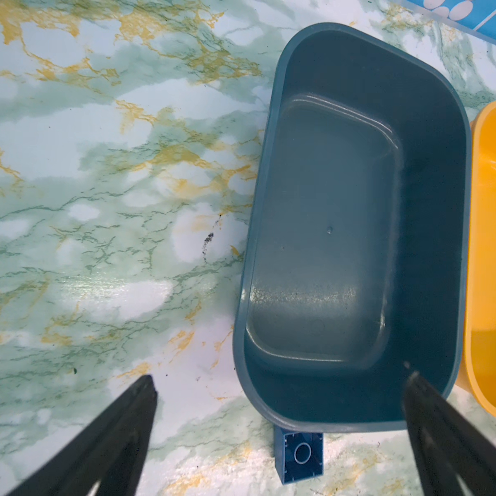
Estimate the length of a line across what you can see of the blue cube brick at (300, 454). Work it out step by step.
Physical size ≈ 3.6 cm
Endpoints: (275, 454), (323, 454)
Size in pixels = 323 − 275 = 48 px
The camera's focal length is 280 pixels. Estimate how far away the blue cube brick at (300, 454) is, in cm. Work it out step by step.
Distance = focal length × physical size ÷ size in pixels = 280 × 3.6 ÷ 48 = 21.0 cm
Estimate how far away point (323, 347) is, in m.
0.23
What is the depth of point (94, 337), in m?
0.18
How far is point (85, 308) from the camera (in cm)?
18.5
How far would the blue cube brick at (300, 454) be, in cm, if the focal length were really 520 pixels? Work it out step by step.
Distance = focal length × physical size ÷ size in pixels = 520 × 3.6 ÷ 48 = 39.0 cm
